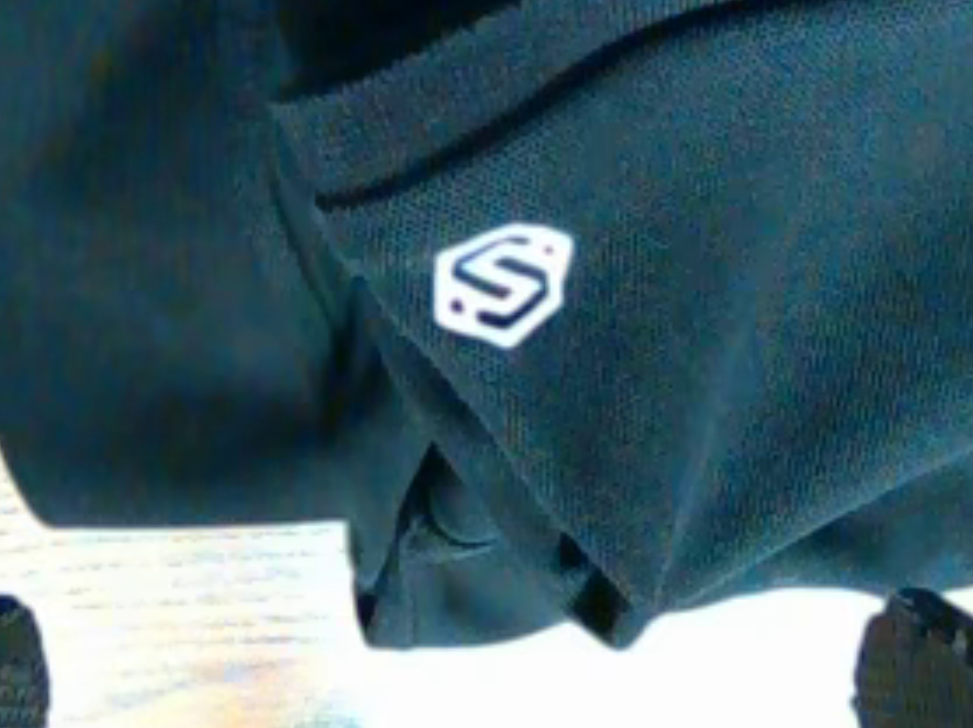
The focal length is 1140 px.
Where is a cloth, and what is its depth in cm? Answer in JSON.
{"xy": [715, 110], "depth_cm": 14.6}
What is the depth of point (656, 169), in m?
0.148
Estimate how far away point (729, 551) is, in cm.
16.9
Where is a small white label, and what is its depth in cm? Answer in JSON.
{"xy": [498, 278], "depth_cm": 15.1}
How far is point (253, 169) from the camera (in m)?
0.186
